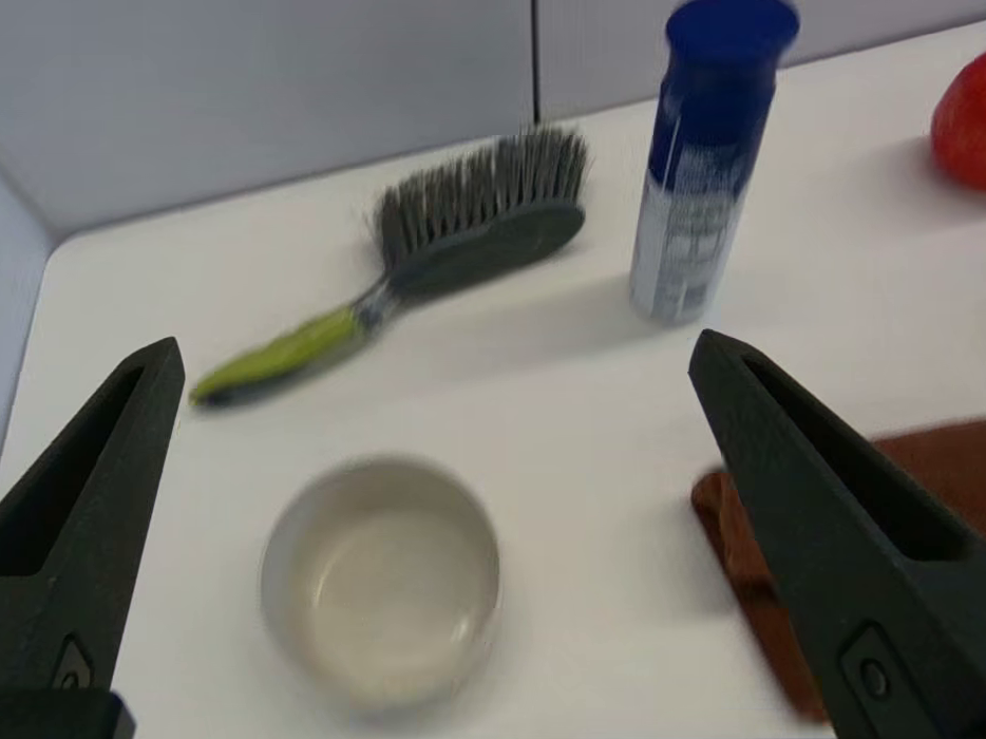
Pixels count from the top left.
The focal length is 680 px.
Confirm or deny: the bowl at 383,581 is wider than 5 centimetres. (Y/N)
Y.
Using depth, how far is the bowl at 383,581 from the brush at 447,248? I need it in cm. A rough figure will do. Don't use digits.
Twenty centimetres.
What distance is the bowl at 383,581 from the camera at? I need it in cm. A rough figure will do. Don't use digits.
Thirty-six centimetres.
At what distance from the camera does the brush at 447,248 appear? I need it in cm. A rough figure will do. Don't use digits.
Forty-three centimetres.
